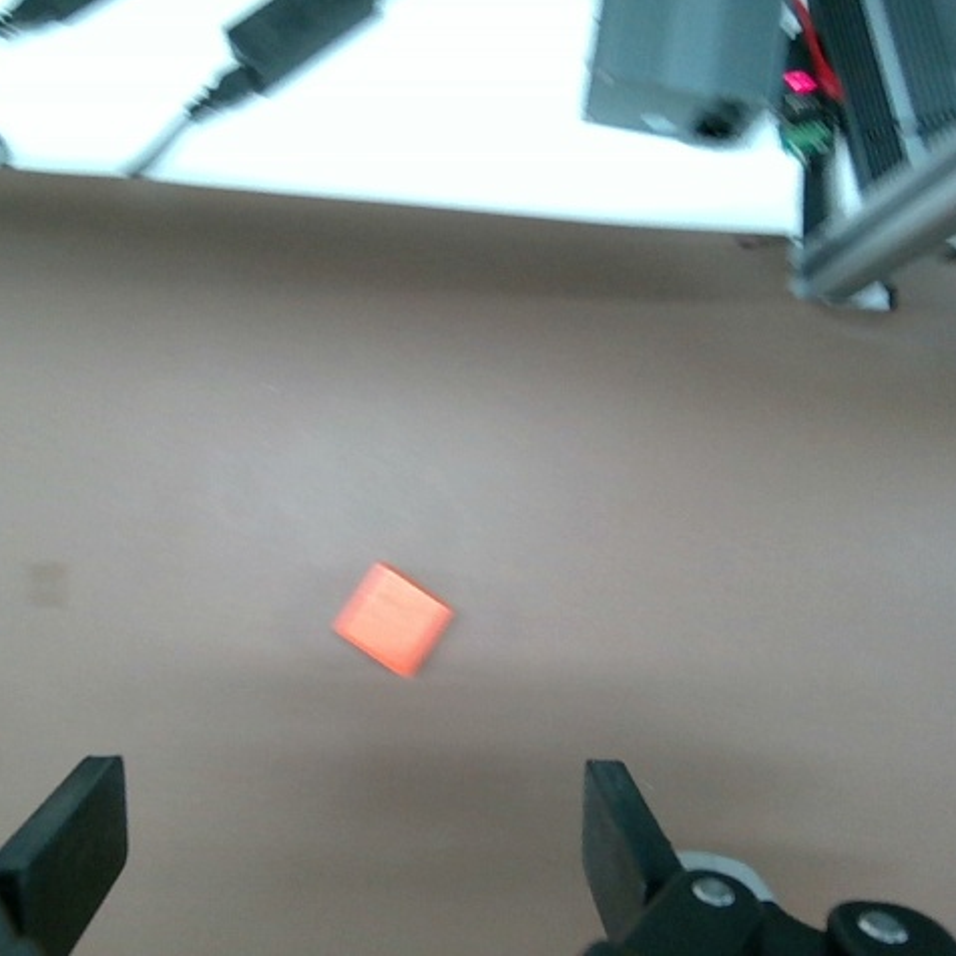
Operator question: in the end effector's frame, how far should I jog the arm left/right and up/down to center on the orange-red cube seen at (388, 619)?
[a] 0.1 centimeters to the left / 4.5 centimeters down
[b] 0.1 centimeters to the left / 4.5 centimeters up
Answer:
[a]
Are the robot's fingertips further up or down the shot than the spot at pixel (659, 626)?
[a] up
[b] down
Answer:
[b]
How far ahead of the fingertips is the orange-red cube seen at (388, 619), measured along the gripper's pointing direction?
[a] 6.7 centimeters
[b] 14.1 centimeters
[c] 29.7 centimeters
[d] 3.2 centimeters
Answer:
[c]
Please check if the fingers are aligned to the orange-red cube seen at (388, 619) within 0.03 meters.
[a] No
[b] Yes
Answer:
[a]
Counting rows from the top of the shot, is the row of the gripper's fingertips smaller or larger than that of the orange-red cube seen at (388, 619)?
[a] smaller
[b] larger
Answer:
[b]
